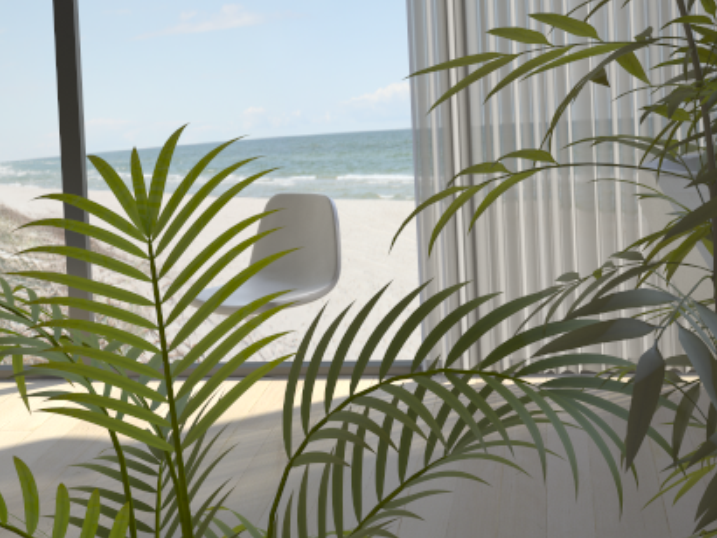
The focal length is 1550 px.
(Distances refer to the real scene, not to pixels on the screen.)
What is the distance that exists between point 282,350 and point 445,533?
1226cm

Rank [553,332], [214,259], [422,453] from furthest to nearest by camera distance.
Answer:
[214,259]
[422,453]
[553,332]

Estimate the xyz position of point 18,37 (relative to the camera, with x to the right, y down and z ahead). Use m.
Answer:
(-3.38, -2.29, 15.12)

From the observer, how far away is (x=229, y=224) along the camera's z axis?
1580 cm

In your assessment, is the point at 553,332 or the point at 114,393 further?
the point at 114,393

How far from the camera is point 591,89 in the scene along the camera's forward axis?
5.10 meters

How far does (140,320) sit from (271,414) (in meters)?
3.50

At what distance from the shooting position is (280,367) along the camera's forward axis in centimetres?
547

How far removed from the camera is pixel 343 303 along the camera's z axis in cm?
1594

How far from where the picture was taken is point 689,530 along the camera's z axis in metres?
3.78

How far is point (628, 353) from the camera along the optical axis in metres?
5.26

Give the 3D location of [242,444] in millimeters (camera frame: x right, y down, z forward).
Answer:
(-345, 511, 4658)

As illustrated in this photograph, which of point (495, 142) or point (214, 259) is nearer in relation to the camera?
point (495, 142)

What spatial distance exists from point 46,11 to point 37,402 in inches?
415

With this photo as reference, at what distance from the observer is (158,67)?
15471mm

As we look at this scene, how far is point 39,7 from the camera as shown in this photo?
15134mm

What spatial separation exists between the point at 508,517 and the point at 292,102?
11969 millimetres

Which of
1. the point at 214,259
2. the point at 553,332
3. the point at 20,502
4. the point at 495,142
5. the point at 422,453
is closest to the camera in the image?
the point at 553,332

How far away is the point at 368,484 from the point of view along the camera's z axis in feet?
13.9

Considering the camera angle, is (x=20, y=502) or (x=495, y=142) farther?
(x=495, y=142)

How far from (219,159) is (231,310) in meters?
11.0

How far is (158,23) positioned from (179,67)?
0.49 metres

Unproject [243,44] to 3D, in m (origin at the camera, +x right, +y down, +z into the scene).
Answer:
(-1.16, -2.27, 15.51)
